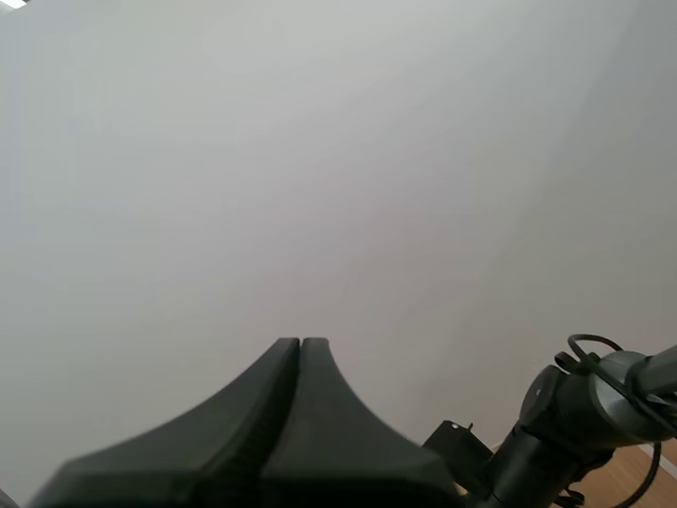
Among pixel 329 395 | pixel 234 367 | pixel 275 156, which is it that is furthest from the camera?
pixel 234 367

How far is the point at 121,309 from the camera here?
50.6 centimetres

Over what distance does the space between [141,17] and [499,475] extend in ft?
1.893

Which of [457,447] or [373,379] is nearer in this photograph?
[457,447]

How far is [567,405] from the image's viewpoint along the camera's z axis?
1.104 ft

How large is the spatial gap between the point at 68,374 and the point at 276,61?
0.465 m

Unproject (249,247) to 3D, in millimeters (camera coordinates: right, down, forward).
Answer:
(-118, -6, 503)

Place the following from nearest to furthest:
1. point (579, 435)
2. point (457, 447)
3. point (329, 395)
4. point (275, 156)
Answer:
point (329, 395) → point (579, 435) → point (457, 447) → point (275, 156)

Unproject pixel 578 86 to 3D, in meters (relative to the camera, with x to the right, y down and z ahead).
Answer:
(0.283, -0.202, 0.497)

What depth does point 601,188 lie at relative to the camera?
1.761 ft

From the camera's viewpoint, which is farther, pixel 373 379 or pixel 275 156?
pixel 373 379

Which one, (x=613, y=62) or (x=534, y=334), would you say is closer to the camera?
(x=613, y=62)

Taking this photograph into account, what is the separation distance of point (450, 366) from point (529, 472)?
0.228m

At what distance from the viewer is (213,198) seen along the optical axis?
0.482 metres

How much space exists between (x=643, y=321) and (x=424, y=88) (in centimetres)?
47.2

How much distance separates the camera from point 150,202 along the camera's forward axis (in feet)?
1.562

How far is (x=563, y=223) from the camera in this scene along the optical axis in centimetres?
54.5

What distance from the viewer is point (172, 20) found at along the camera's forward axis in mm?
430

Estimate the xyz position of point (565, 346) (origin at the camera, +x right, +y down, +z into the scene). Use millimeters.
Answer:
(321, 138, 597)

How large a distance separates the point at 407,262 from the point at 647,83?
1.220 ft

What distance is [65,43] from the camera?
42.6 centimetres

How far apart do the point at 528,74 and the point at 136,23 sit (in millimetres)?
441

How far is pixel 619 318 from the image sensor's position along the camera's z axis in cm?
59.5
